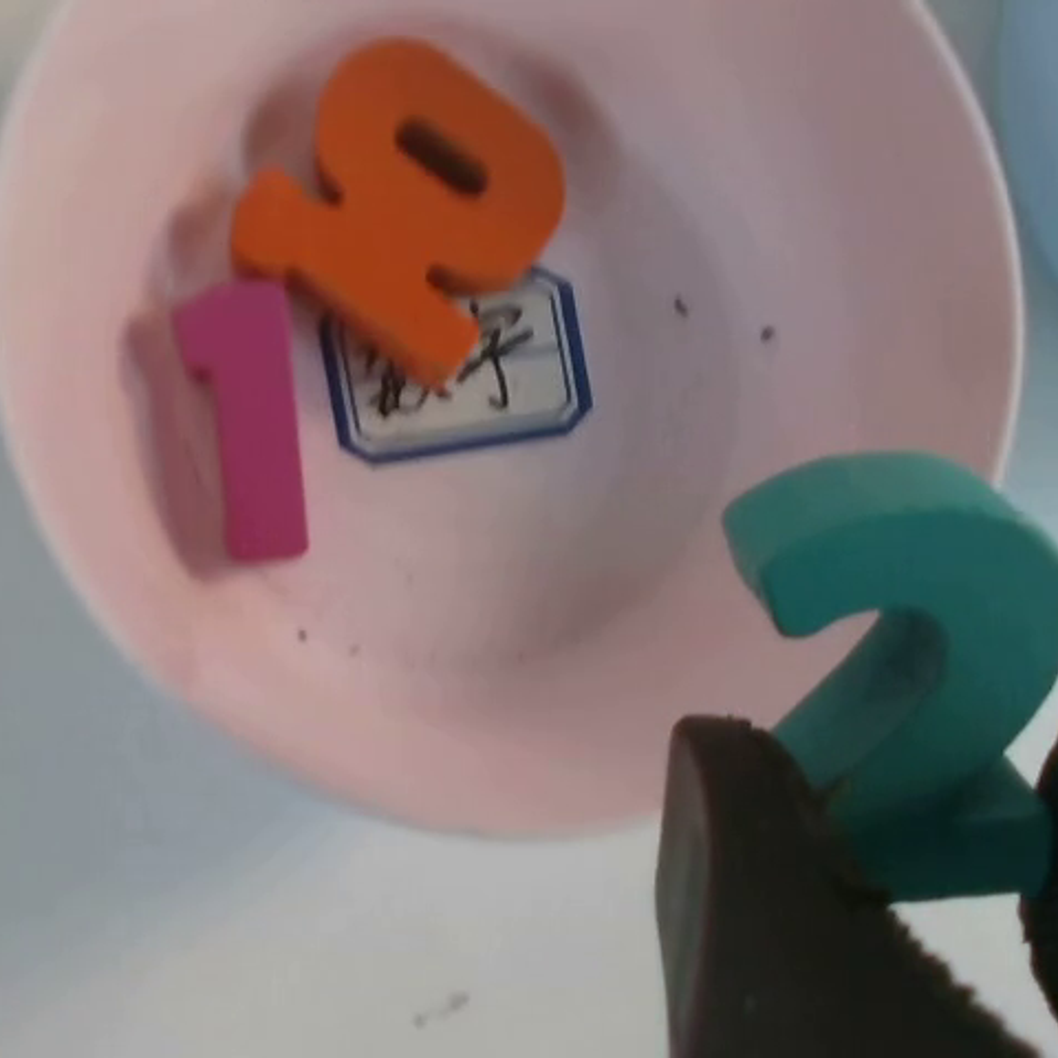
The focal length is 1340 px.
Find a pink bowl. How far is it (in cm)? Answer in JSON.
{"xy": [783, 247], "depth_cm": 19.3}
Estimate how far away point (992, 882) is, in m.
0.116
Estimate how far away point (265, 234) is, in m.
0.181
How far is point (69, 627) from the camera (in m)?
0.189
